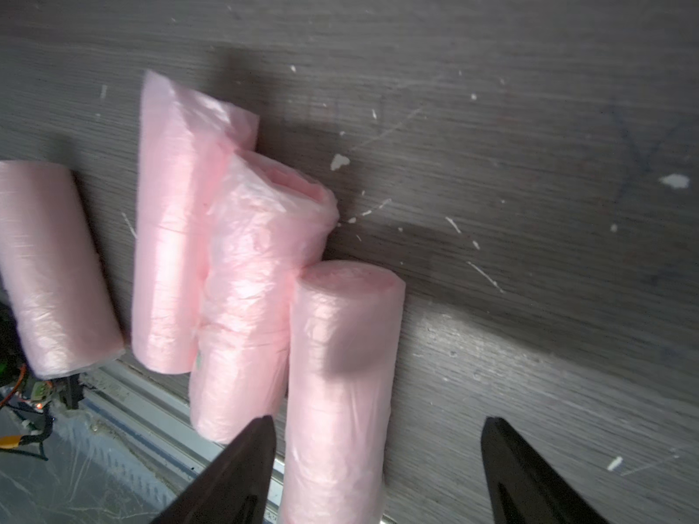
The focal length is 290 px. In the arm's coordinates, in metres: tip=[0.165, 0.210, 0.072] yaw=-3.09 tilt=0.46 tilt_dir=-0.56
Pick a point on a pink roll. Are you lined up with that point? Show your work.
Pink roll: at (193, 129)
Where the gripper would land: (428, 349)
Offset right in the image ≈ -0.094 m
Offset up in the image ≈ 0.095 m
Image right, in the arm's axes = (cos(yaw), sin(yaw)) = (cos(-3.09), sin(-3.09)) = (-0.999, -0.052)
Image up, in the arm's axes = (-sin(yaw), cos(yaw)) = (0.052, -0.999)
Move = offset right * image right + offset up * image up = -0.094 * (-0.999, -0.052) + 0.095 * (0.052, -0.999) = (0.099, -0.090) m
New position = tip + move = (0.165, 0.210) + (0.099, -0.090) = (0.264, 0.120) m
Distance to move = sqrt(0.099^2 + (-0.090)^2) = 0.134 m
Lined up (within 0.02 m)? 0.134 >= 0.02, so no
